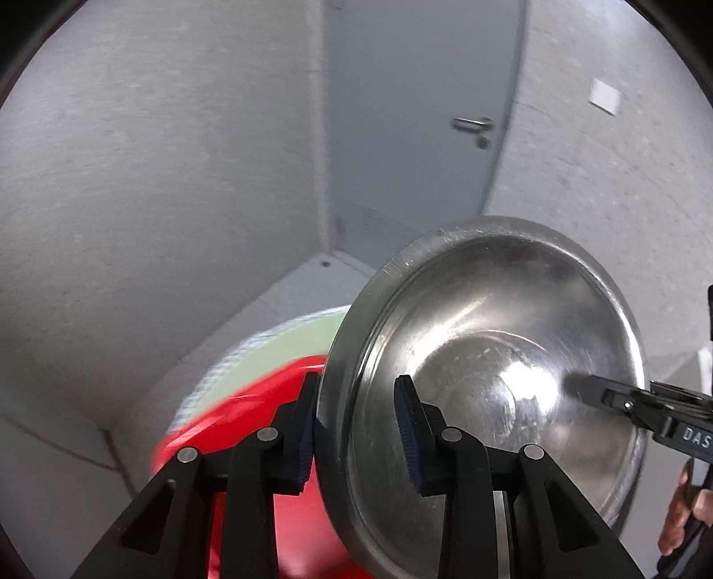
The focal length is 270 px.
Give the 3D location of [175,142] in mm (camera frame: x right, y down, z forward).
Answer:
(-599, -523, 646)

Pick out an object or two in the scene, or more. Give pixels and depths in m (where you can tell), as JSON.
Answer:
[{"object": "large steel bowl", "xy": [490, 365]}, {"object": "red plastic basin", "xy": [245, 419]}, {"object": "green table", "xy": [285, 343]}, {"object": "door", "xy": [424, 134], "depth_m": 0.899}]

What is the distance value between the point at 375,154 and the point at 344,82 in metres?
0.380

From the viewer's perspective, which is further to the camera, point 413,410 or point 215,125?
point 215,125

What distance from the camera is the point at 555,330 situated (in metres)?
0.156

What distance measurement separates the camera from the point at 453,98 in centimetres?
71.7

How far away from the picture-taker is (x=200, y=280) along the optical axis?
1078mm

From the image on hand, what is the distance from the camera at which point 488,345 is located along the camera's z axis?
16.2 centimetres

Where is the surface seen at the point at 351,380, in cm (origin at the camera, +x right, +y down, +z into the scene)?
(-0.3, 3.2, 10.9)

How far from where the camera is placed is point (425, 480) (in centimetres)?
6.5

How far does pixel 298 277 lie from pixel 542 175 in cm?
140.4

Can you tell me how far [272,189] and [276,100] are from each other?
41.1 cm

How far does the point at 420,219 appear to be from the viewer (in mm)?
1191

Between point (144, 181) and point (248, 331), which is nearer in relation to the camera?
point (144, 181)

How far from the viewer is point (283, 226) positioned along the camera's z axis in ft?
4.356

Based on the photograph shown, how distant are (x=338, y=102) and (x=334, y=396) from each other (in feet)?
4.400

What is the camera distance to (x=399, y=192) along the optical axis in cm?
117.9

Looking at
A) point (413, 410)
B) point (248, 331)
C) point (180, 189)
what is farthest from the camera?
point (248, 331)
